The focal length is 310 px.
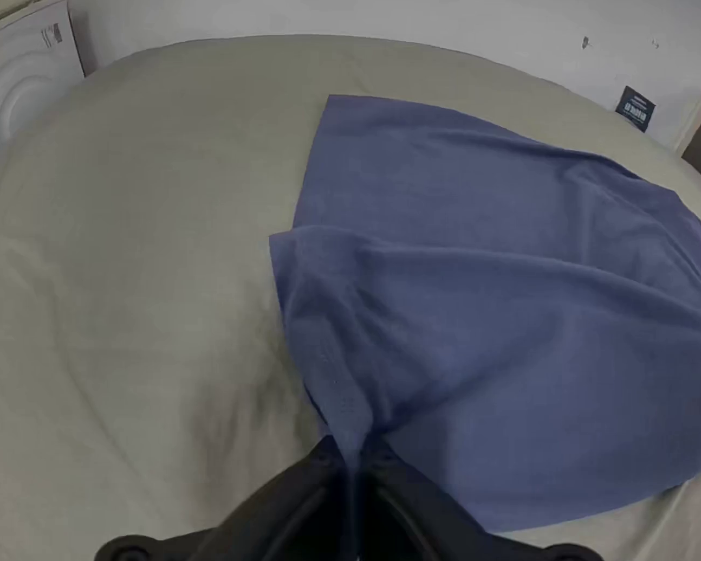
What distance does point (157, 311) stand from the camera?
0.143 m

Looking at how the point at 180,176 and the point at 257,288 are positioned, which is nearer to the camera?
the point at 257,288

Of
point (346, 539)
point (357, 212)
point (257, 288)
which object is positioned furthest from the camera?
point (357, 212)

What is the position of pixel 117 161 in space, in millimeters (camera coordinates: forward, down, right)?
(232, -123, -225)

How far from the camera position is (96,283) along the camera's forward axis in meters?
0.151

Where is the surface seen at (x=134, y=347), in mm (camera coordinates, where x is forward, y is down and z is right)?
(132, 32, -113)

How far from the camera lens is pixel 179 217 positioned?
0.183m

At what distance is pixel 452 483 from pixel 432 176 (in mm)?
203

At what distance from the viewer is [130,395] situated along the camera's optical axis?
0.390 feet

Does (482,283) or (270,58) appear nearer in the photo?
(482,283)

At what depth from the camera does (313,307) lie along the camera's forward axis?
0.490 ft

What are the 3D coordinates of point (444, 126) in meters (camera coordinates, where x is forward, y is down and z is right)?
(0.250, -0.141, 0.084)

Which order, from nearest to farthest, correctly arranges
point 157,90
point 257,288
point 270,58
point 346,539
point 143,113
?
point 346,539
point 257,288
point 143,113
point 157,90
point 270,58

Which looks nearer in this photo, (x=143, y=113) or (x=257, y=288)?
(x=257, y=288)

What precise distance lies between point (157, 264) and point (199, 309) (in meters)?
0.047

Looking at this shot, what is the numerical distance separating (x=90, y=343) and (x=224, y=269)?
0.091m

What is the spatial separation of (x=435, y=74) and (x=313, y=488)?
0.563 metres

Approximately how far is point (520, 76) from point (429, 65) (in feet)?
1.077

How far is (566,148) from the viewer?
1.033ft

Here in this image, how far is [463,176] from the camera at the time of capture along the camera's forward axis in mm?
222

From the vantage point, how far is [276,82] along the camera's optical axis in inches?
13.60

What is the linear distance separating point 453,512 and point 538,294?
0.150 m

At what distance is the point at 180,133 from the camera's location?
0.257 m
